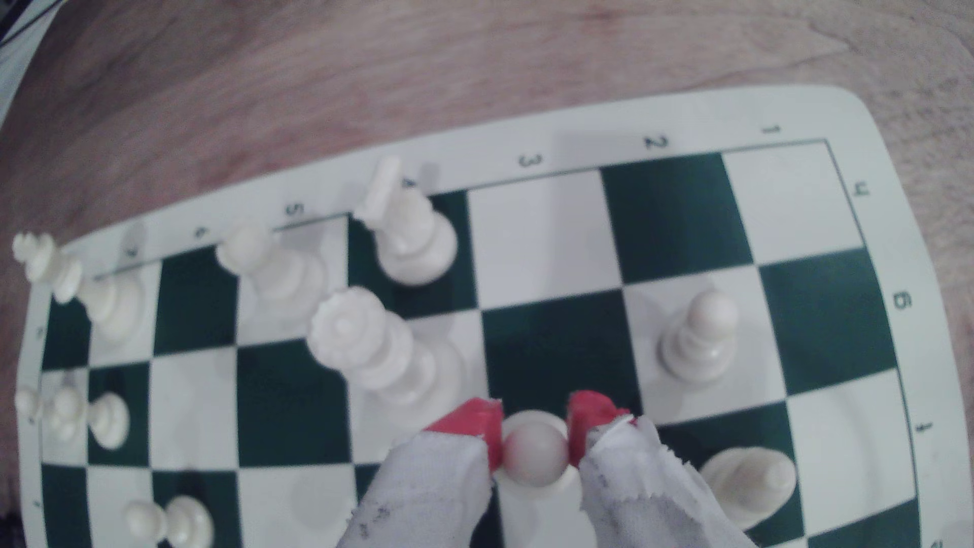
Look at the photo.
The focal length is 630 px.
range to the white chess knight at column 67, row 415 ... 0.138 meters
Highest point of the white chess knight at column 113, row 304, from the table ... 0.057 meters
